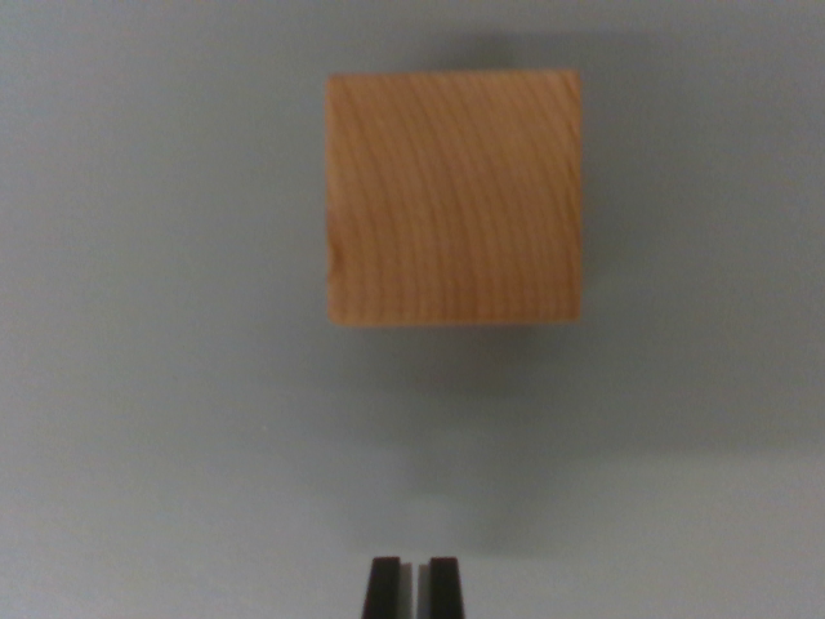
Along the viewing direction, how far away is the light wooden cube, in centimeters? Round it. Don't use digits. Thirteen centimetres
The light wooden cube: how wide, in centimeters? Round it. Don't use digits. Four centimetres
